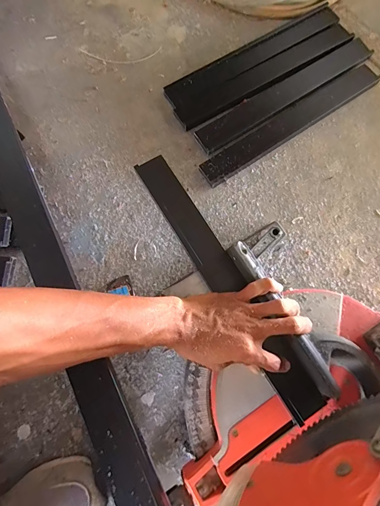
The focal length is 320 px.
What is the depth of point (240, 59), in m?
0.612
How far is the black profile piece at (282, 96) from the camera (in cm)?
58.8
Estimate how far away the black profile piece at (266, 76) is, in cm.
60.3
